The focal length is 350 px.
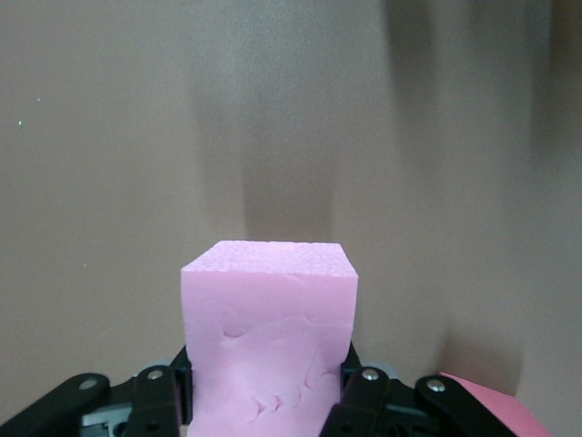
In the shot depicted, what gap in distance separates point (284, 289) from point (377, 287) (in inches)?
5.91

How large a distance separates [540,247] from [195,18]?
0.28 metres

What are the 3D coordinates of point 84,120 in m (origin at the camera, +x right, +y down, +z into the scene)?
(-0.148, -0.072, 0.247)

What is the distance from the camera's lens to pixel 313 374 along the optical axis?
0.401ft

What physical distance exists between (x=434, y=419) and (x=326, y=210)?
0.16 m

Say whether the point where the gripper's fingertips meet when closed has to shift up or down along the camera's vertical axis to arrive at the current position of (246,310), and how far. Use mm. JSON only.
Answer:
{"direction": "up", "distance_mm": 32}

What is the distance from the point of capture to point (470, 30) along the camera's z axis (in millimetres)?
229

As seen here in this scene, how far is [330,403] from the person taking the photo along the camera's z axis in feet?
0.41

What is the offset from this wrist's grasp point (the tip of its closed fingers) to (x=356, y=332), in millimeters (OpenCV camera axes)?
(56, 18, 93)

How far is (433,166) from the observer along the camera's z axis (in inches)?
9.46

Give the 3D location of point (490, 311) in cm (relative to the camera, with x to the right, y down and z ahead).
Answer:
(14.1, 6.4, 25.1)

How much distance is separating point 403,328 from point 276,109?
0.18 metres

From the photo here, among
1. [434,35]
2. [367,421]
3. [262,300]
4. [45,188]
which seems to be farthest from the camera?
[45,188]

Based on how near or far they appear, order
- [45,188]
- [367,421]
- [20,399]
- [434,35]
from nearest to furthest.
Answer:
1. [367,421]
2. [434,35]
3. [45,188]
4. [20,399]

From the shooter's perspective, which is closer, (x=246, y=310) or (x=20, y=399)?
(x=246, y=310)

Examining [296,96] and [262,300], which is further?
[296,96]

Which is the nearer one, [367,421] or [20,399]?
[367,421]

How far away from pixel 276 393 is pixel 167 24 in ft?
0.78

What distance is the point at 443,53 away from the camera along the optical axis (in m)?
0.23

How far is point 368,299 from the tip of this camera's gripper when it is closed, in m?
0.11

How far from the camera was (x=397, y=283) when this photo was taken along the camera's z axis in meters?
0.25

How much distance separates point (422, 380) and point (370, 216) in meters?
0.15

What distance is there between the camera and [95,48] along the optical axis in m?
0.24

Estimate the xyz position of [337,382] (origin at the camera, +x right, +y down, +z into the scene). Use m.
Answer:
(0.015, 0.056, 0.123)

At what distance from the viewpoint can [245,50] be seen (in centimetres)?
23.7

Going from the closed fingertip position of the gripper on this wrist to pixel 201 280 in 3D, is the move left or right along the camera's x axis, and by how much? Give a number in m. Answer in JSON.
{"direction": "left", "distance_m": 0.021}

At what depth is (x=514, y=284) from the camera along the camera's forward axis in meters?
0.25
